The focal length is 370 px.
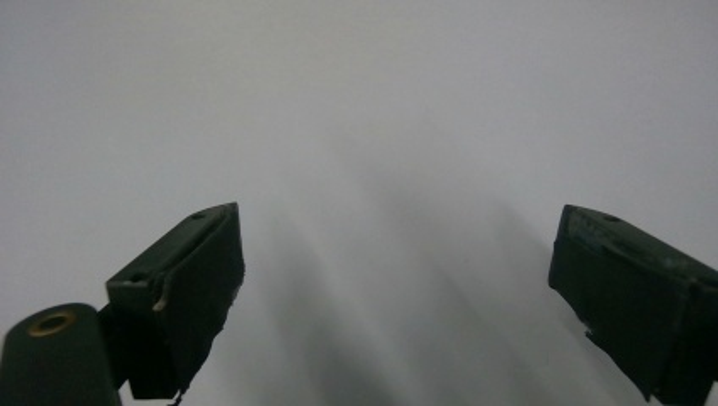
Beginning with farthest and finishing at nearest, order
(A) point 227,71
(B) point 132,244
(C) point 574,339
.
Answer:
(A) point 227,71, (B) point 132,244, (C) point 574,339

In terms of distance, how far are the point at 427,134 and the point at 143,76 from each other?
15.4cm

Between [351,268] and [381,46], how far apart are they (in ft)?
0.41

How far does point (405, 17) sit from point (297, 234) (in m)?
0.14

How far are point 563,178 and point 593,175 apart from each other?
0.01 meters

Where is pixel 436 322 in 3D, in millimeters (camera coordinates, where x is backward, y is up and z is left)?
(-124, -40, -26)

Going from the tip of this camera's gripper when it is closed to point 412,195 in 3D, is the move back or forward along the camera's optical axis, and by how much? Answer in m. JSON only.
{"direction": "forward", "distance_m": 0.037}

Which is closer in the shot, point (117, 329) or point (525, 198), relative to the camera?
point (117, 329)

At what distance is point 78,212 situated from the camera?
0.507ft

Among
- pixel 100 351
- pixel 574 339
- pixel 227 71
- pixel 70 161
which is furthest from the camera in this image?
pixel 227 71

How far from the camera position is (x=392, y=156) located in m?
0.16

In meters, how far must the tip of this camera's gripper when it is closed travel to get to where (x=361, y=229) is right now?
0.03

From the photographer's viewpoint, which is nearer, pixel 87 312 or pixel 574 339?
pixel 87 312

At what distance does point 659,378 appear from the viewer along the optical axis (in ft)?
0.21

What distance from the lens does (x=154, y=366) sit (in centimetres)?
6.3

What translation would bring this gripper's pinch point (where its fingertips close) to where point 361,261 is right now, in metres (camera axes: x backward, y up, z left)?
(-0.024, -0.015, 0.008)

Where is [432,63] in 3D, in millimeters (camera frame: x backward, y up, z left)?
(-188, 71, -38)

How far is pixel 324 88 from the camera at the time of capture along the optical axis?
0.18 m

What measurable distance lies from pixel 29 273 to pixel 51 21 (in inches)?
6.93

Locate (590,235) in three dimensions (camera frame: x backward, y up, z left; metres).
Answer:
(-0.078, -0.007, -0.049)

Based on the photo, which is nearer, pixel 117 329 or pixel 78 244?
pixel 117 329

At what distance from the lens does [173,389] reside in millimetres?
65

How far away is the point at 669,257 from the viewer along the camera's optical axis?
6.4 cm

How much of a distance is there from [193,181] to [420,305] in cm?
10.8

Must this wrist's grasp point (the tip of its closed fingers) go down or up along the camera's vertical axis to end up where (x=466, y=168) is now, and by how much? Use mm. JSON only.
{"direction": "up", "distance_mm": 21}

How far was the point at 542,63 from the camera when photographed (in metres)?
0.18

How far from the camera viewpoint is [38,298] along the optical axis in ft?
0.45
